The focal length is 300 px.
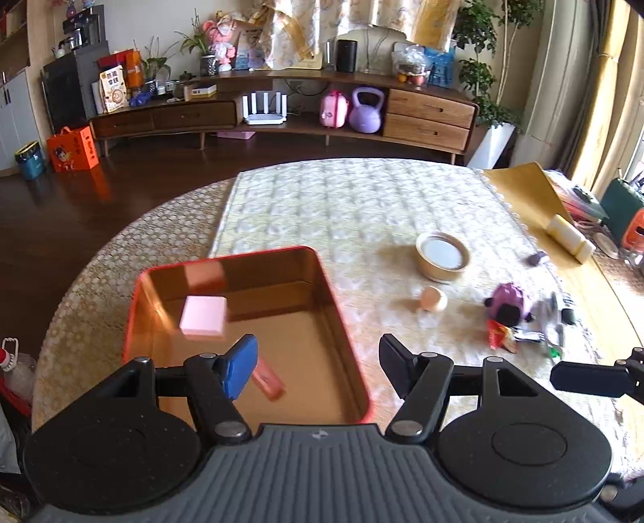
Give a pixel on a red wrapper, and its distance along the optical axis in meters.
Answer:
(499,336), 0.284 meters

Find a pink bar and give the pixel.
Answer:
(268,378)

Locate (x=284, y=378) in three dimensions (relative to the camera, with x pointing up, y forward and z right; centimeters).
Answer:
(-10.2, 26.7, -3.2)

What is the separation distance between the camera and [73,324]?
0.285 meters

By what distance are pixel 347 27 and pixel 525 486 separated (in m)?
1.877

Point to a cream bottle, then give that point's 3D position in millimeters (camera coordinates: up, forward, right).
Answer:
(570, 239), at (54, 418, 468)

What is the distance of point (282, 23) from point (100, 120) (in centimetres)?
137.8

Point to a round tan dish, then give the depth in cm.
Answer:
[443,258], 36.8 cm

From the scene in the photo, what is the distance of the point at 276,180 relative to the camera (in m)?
0.515

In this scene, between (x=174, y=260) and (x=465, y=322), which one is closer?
(x=465, y=322)

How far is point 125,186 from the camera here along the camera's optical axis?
1.444 meters

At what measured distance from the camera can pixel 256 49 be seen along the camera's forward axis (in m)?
1.469

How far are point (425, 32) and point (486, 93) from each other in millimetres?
513

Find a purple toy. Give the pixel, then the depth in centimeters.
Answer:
(509,304), 29.5 centimeters

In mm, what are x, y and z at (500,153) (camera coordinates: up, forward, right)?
(725, 1562, 1141)

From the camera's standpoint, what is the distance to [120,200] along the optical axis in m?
1.345

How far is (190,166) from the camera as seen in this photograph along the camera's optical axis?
158.1 centimetres

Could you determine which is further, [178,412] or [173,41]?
[173,41]

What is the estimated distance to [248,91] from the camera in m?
1.551

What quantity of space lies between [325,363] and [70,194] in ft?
6.746

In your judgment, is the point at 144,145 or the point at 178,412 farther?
the point at 144,145

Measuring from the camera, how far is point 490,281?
369 mm

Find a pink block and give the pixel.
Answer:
[203, 316]
